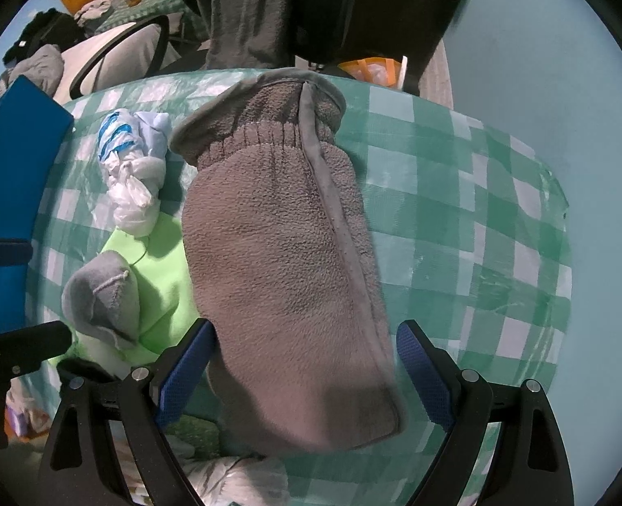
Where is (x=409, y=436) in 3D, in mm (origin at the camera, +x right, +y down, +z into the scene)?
(69, 126, 130)

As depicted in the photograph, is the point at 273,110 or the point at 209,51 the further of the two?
the point at 209,51

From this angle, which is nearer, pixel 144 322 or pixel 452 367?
pixel 452 367

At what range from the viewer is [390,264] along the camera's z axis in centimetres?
14.7

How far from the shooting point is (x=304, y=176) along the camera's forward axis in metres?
0.101

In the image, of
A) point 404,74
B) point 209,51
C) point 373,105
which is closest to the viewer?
point 373,105

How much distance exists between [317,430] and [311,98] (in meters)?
0.154

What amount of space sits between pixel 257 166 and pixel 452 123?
0.168m

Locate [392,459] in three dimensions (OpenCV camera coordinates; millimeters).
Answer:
(59, 147, 127)

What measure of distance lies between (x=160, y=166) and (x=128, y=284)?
0.076 metres

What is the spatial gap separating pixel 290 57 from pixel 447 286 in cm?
45.5

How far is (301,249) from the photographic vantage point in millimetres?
100

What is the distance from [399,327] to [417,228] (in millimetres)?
70

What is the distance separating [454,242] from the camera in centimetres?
14.9

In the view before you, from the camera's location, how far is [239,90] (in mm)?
87

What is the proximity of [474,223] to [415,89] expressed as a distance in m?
0.901

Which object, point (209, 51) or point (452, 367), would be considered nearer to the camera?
point (452, 367)

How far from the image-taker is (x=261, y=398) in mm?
99

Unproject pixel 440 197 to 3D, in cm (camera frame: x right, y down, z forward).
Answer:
(8.9, -3.8, 15.3)

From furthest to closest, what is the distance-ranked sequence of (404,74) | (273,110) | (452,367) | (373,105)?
(404,74) > (373,105) > (273,110) > (452,367)

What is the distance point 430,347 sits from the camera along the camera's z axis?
0.085 metres

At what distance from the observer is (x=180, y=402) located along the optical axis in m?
0.067

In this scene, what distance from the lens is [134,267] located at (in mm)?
142
